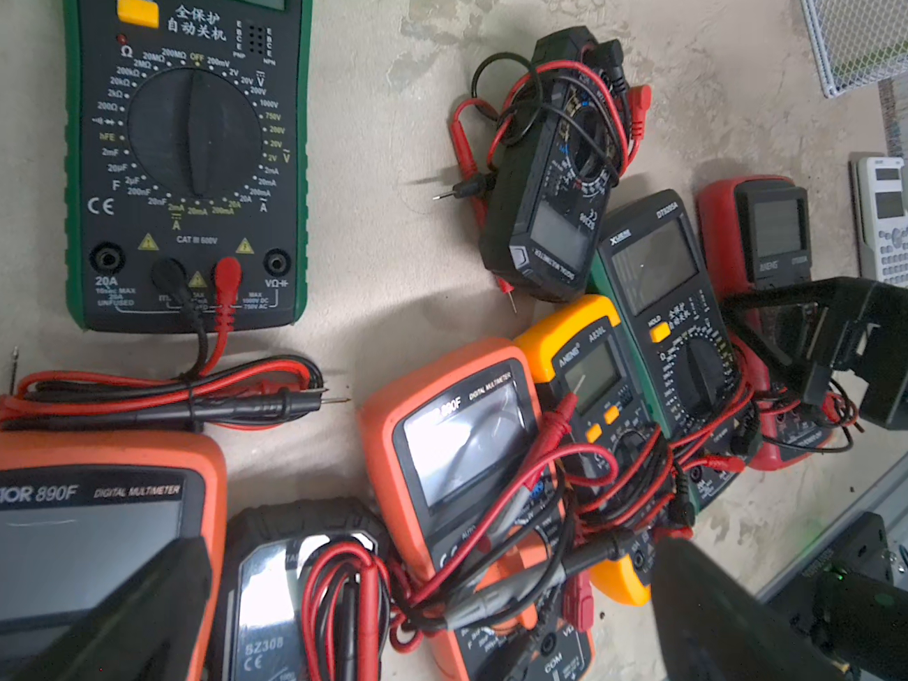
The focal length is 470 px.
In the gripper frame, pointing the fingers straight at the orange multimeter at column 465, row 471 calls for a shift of 12mm to the right and 56mm down.
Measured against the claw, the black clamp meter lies left.
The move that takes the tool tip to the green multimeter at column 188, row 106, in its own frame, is 89mm to the left, 69mm up and 116mm forward.
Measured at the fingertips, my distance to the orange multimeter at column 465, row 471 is 97mm.
